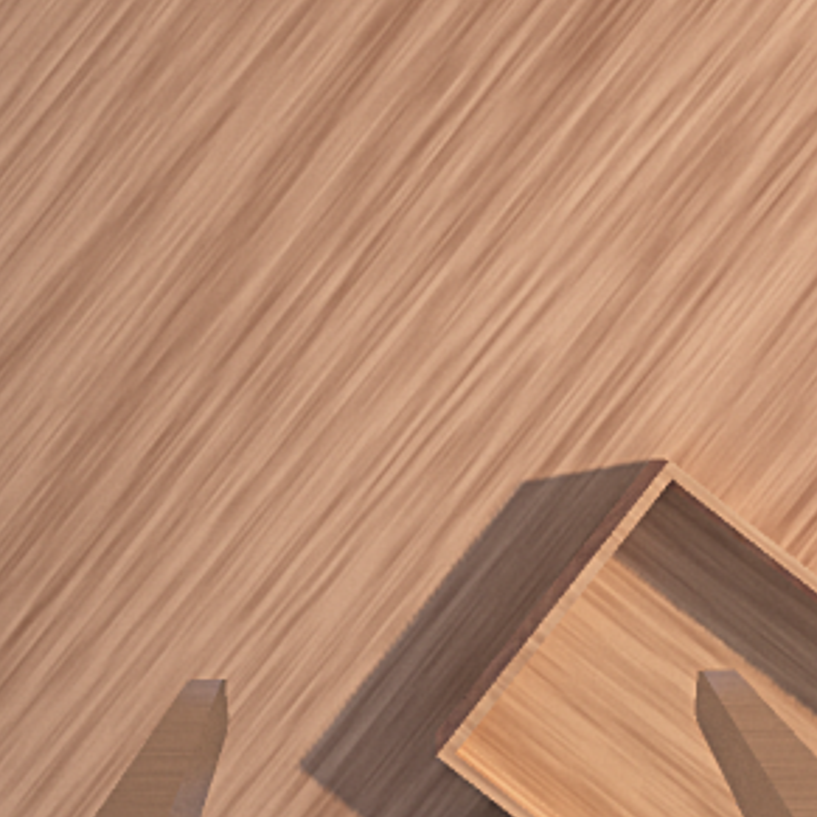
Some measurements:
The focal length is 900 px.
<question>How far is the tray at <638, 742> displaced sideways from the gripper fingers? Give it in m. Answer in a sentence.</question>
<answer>The left/right displacement of the tray relative to the tool tip is 0.090 meters to the right.</answer>
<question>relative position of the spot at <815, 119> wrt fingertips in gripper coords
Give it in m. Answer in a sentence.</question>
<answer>I can touch the spot at <815, 119> with my fingertips by moving 0.168 meters to the right, 0.093 meters up and 0.301 meters forward.</answer>
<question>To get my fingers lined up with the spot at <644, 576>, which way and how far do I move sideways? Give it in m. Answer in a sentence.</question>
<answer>Seen from the wrist camera, the spot at <644, 576> is offset from the fingertips by 0.093 meters to the right.</answer>
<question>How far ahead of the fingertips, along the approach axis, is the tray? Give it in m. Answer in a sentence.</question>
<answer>The forward offset of the tray from the gripper's fingertips along the gripper's pointing direction is 0.224 meters.</answer>
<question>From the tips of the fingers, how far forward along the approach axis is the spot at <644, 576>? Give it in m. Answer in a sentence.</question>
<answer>The axial distance from the jaws to the spot at <644, 576> is 0.244 meters.</answer>
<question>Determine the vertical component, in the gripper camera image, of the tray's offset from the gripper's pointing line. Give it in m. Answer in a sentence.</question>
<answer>In the gripper's frame, the tray sits relative to its pointing line, up or down, at 0.163 meters down.</answer>
